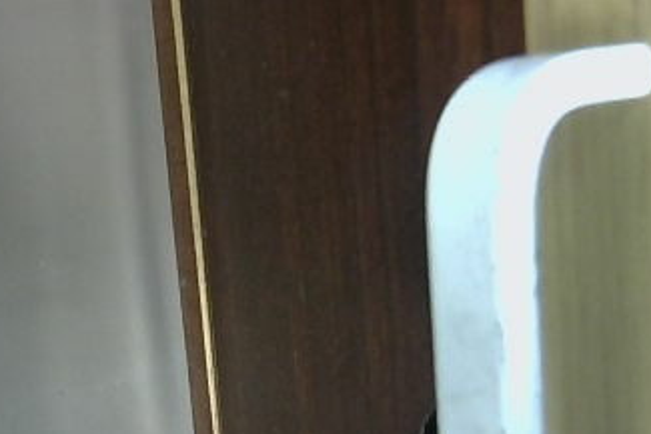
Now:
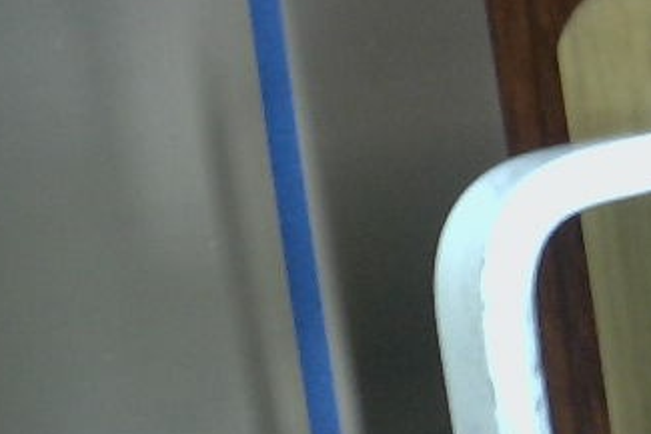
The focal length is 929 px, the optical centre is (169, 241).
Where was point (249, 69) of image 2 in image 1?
out of view
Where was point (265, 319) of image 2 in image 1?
out of view
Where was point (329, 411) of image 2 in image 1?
out of view
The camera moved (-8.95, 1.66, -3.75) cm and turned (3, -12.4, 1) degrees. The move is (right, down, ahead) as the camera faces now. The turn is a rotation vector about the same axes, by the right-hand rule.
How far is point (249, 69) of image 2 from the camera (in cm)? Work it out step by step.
Same point in image 1: out of view, so can't triangulate
Depth ≈ 26.6 cm
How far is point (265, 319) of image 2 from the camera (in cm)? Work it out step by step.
Same point in image 1: out of view, so can't triangulate
Depth ≈ 26.9 cm
